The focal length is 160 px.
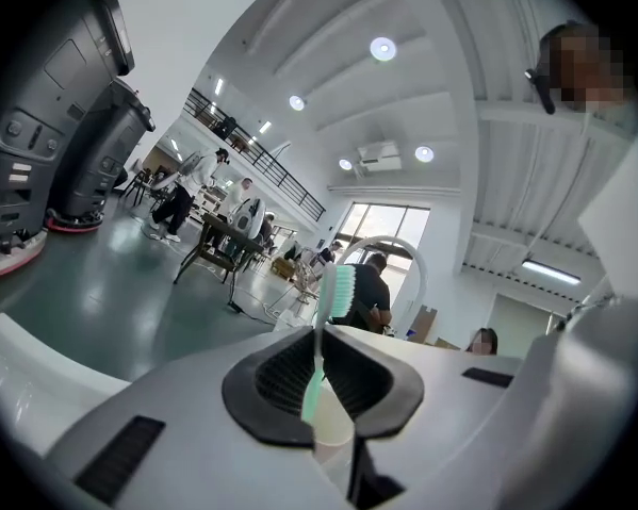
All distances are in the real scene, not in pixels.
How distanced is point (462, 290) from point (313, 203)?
6.066m

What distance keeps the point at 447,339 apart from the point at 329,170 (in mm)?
7354

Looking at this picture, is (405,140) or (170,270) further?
(405,140)

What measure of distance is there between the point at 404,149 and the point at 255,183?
4985 mm

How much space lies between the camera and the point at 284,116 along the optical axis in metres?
4.819

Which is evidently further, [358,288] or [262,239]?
[262,239]

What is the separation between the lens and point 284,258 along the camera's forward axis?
6721 mm

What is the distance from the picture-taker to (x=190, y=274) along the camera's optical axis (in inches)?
53.93

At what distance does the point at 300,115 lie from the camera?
487.8cm

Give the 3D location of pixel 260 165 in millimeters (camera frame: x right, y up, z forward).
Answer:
(-2019, 3086, 4916)

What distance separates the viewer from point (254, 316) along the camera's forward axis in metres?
1.426

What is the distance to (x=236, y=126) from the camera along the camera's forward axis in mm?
3871

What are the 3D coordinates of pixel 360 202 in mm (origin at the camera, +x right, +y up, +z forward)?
(1732, 2174, 6384)

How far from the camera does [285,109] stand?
4.553 meters

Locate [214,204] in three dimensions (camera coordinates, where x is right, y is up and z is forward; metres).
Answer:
(-3.397, 1.619, 4.552)

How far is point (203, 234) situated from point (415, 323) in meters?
4.291

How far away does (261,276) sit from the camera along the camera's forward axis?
3.428 m

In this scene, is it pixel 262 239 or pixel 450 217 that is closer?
pixel 262 239

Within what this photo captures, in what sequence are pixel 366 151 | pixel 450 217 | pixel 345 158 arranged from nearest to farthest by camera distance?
pixel 450 217 → pixel 366 151 → pixel 345 158

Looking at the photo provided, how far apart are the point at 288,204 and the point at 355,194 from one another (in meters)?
2.833

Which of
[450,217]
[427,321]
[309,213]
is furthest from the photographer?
[309,213]

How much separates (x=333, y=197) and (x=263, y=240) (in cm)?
531.8

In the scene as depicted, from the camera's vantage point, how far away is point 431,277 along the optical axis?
361.3 centimetres
